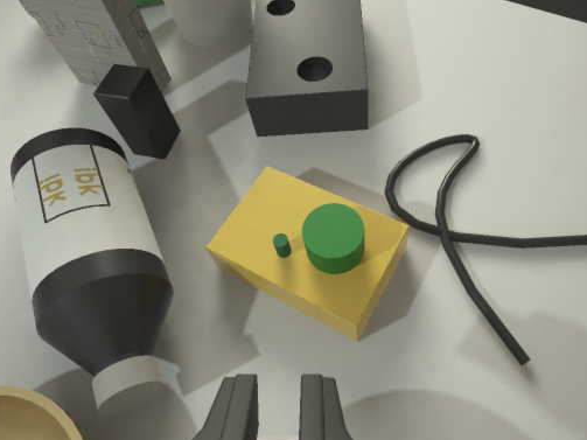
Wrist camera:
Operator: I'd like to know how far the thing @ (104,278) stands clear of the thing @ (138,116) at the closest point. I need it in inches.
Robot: 0.7
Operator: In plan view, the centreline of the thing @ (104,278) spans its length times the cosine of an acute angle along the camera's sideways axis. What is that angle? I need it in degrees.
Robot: 64
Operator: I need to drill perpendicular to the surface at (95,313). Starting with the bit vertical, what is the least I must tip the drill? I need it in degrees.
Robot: 33
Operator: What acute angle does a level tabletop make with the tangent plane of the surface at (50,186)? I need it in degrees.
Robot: 2
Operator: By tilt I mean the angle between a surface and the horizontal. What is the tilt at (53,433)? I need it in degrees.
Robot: 44
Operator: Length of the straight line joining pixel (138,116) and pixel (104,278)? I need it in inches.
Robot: 4.8
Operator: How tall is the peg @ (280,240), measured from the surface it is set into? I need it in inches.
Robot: 0.5
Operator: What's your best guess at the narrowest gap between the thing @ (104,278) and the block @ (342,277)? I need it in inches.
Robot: 0.9
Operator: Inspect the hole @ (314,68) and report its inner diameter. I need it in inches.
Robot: 1.0
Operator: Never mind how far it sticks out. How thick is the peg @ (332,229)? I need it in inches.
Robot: 1.3
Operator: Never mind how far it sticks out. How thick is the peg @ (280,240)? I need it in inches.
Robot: 0.3
